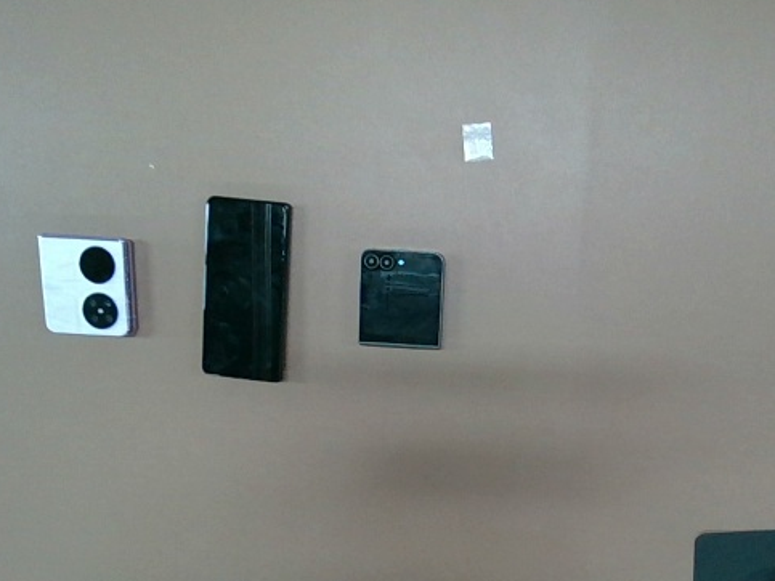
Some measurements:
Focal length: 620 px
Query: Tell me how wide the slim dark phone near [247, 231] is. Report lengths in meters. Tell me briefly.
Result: Somewhere near 0.071 metres.
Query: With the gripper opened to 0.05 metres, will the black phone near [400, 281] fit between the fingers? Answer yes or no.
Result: no
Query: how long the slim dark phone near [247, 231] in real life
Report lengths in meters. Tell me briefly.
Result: It's 0.155 metres long.
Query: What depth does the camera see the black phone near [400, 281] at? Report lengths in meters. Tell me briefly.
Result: I'd estimate 0.540 metres.
